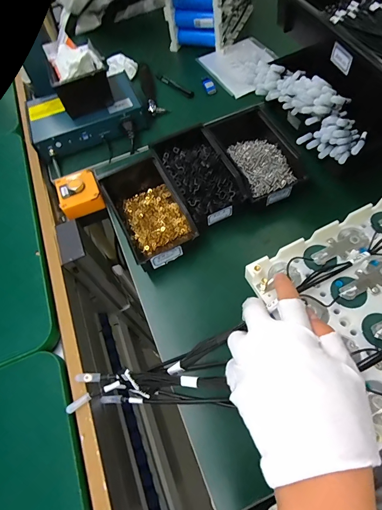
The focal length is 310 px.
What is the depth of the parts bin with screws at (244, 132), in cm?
54.3
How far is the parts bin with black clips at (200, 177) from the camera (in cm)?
52.7
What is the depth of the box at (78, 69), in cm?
62.7
